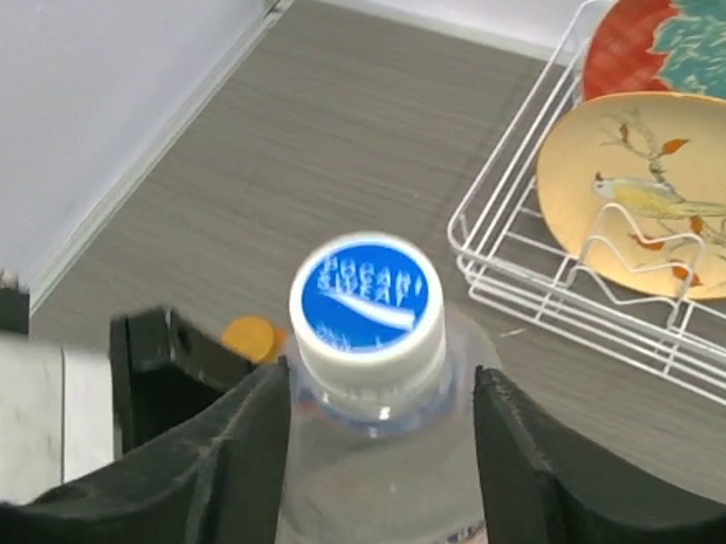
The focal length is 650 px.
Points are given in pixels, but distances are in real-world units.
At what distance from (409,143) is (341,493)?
0.55m

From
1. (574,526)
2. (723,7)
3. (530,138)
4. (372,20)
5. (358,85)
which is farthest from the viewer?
(372,20)

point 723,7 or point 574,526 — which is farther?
point 723,7

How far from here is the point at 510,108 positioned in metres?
0.69

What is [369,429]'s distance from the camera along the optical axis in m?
0.14

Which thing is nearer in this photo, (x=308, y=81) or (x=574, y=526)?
(x=574, y=526)

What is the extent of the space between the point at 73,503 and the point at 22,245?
702 millimetres

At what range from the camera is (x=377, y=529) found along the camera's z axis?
0.17 m

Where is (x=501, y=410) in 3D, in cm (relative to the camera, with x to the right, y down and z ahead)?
(2.5, 2.5, 11.3)

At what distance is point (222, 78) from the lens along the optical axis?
778 mm

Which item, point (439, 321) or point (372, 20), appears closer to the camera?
point (439, 321)

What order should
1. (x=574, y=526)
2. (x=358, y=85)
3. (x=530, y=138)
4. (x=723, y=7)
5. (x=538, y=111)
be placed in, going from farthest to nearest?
(x=358, y=85), (x=538, y=111), (x=530, y=138), (x=723, y=7), (x=574, y=526)

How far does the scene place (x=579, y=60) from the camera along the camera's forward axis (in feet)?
2.37

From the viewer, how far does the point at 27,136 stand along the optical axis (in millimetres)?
654

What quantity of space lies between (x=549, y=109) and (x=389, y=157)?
7.02 inches

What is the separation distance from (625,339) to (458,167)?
0.24 metres

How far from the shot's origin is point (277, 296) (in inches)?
24.00

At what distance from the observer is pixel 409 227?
0.63 m

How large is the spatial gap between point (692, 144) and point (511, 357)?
0.712 ft

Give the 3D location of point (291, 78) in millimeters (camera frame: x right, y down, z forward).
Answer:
(-81, -222, 760)

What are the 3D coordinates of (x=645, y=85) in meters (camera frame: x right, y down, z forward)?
(0.246, -0.162, 0.558)

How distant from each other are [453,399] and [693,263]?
440 millimetres

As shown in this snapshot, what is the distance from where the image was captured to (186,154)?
0.72 meters
